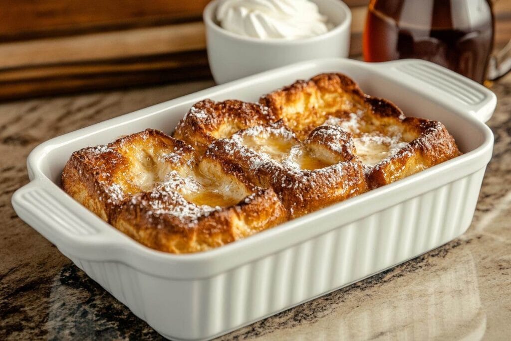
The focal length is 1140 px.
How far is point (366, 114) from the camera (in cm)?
63.2
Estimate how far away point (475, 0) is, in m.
0.688
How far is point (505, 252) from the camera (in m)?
0.608
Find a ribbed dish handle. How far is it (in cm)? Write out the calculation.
Pixel: (442, 86)
Edge pixels: (374, 64), (493, 106)
Span in pixels = √((493 − 374)² + (106 − 64)²) = 126 px
True span ≈ 7.0 cm
Depth = focal length × true span ÷ span in pixels = 1140 × 7.0 ÷ 126 = 63.3 cm
